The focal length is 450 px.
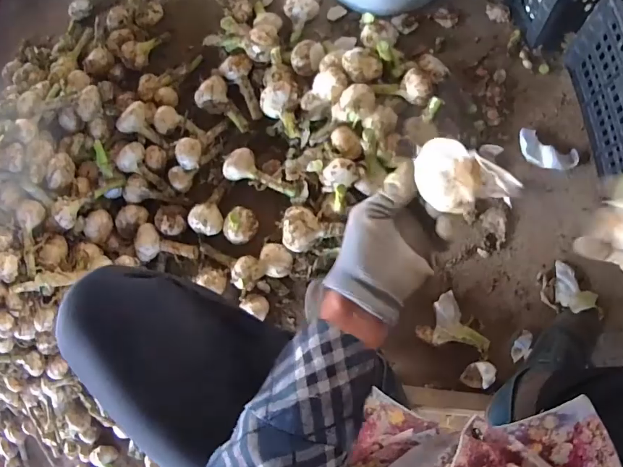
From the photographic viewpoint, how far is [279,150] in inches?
29.44

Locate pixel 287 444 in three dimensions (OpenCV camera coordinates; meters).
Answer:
(-0.022, 0.156, 0.310)

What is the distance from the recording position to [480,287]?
0.657 metres

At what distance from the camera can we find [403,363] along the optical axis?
66.9cm

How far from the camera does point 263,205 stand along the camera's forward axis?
29.53 inches

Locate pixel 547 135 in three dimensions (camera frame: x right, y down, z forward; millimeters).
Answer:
(373, -174, 651)

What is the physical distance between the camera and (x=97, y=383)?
1.172 ft

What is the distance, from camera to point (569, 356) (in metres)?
0.534

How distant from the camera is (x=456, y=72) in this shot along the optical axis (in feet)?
2.269

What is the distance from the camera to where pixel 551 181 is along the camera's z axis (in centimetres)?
63.7

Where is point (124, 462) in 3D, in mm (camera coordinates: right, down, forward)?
(-419, 459, 807)

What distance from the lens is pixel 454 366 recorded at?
657 millimetres
